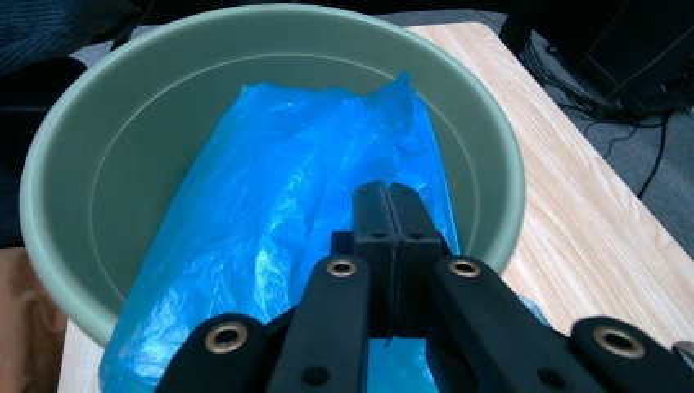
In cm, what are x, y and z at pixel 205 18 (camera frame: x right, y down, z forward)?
(-8.4, -10.6, 21.2)

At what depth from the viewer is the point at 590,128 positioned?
1405mm

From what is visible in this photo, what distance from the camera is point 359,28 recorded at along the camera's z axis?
227 mm

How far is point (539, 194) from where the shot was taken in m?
0.411

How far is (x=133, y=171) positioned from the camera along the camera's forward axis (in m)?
0.201

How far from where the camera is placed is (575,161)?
1.465 ft

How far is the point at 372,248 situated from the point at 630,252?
423 millimetres

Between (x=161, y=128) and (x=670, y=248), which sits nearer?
(x=161, y=128)

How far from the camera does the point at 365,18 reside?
0.224 meters

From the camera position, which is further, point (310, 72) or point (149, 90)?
point (310, 72)

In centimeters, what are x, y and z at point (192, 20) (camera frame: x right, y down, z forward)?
(-9.1, -10.3, 20.8)

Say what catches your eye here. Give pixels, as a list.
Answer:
- bag (270, 213)

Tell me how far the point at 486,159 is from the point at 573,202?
29.7 cm

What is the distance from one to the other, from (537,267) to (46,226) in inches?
15.11

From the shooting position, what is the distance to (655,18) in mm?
1159

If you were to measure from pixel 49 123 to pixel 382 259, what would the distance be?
0.525ft

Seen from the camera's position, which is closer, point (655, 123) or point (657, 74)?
point (657, 74)

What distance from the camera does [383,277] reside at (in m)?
0.080
